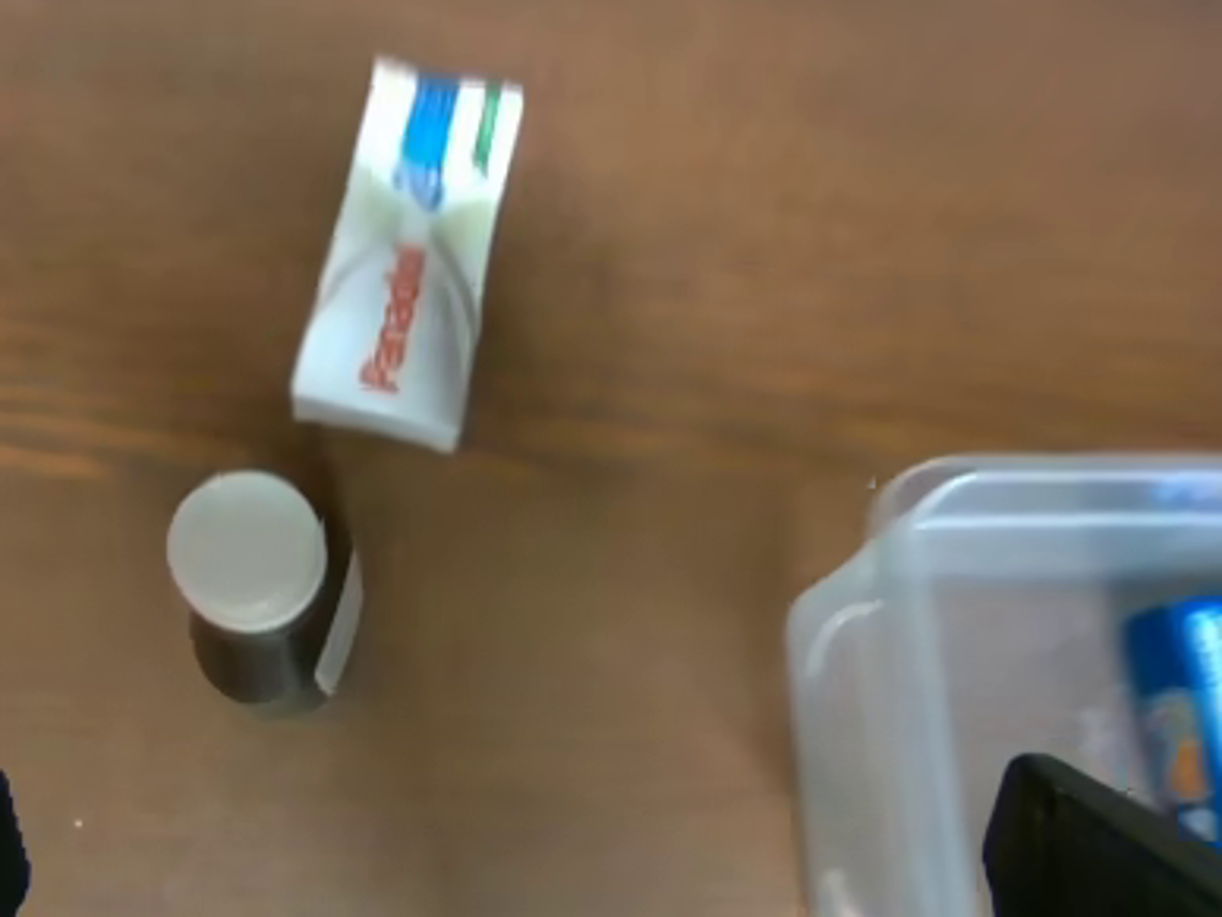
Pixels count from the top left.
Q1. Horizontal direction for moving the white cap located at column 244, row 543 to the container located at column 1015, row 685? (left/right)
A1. right

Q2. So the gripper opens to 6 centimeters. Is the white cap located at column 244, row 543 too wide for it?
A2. no

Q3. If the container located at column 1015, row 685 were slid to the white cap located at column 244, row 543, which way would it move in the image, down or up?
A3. up

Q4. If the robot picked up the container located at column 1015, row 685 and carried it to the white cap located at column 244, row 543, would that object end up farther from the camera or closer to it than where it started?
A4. closer

